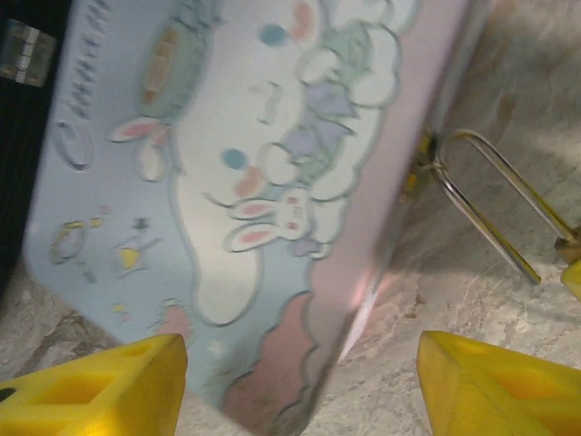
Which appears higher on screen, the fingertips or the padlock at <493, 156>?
the padlock at <493, 156>
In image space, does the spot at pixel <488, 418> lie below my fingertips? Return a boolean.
true
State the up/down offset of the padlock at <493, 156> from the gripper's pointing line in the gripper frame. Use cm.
up 3 cm
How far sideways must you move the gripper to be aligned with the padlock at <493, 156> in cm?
right 8 cm
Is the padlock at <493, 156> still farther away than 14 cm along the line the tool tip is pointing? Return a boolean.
false
